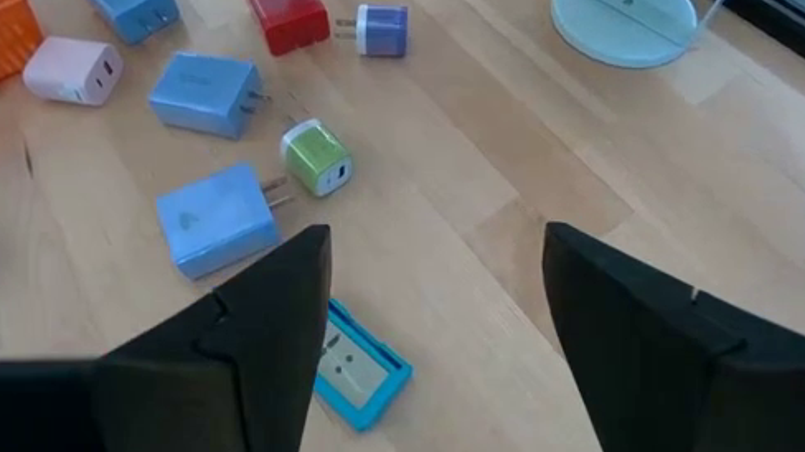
the pale blue block at (216, 216) sideways correction = 10.5 cm left
camera depth of the pale blue block at (216, 216) = 28.8 cm
